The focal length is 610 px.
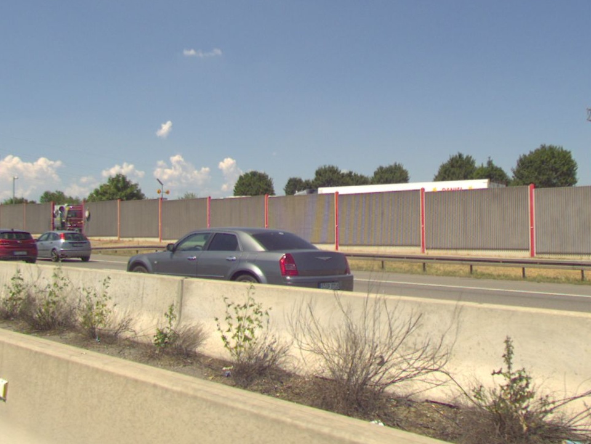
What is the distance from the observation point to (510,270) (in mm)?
25920

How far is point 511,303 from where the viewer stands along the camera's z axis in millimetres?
13669

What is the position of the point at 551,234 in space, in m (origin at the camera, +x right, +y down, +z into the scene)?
(12.03, 0.56, 28.64)

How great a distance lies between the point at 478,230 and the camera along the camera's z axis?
31026mm

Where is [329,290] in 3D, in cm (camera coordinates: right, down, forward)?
(49, 96, 884)

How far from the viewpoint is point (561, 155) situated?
77.1m

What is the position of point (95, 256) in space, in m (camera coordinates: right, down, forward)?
(-9.43, 1.55, 29.14)

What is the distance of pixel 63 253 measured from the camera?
2833 centimetres

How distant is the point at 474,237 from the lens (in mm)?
31214

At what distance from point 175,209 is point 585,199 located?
30274 mm

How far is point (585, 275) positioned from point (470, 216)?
8292 mm

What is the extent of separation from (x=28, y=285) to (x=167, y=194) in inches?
1770

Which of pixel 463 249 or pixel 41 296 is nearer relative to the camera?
pixel 41 296

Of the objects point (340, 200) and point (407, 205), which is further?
point (340, 200)

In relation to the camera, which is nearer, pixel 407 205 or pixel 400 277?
pixel 400 277

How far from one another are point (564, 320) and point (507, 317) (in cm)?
101

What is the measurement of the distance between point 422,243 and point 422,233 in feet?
1.68

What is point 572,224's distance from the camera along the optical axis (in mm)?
28023

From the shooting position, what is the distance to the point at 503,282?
68.7ft

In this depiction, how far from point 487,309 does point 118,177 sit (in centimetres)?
7231

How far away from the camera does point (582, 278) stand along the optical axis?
66.3 feet

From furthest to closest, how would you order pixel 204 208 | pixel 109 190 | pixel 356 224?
pixel 109 190 → pixel 204 208 → pixel 356 224

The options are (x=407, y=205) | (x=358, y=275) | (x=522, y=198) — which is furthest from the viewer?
(x=407, y=205)
